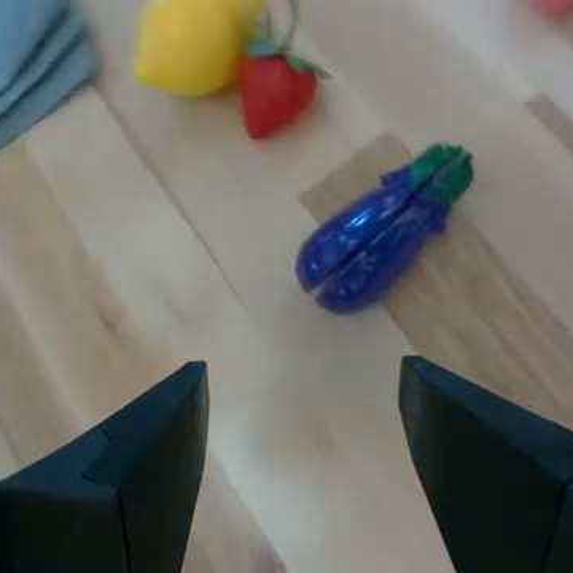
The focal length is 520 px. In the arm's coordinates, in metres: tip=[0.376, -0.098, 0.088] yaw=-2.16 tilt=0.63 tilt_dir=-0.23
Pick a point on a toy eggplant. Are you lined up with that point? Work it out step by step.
Toy eggplant: at (360, 252)
Where the gripper would land if it went straight down: (341, 396)
Gap right in the image ≈ 0.011 m
Gap up in the image ≈ 0.046 m
Image right, in the arm's axes = (cos(yaw), sin(yaw)) = (cos(-2.16), sin(-2.16)) = (-0.556, -0.831)
Image up, in the arm's axes = (-sin(yaw), cos(yaw)) = (0.831, -0.556)
Move = gap right × image right + gap up × image up = 0.011 × (-0.556, -0.831) + 0.046 × (0.831, -0.556) = (0.032, -0.035) m
Goal = tip + move = (0.376, -0.098) + (0.032, -0.035) = (0.408, -0.133) m
Length of the move = √(0.032² + (-0.035)²) = 0.047 m
Lined up (within 0.02 m)? 0.047 ≥ 0.02, so no
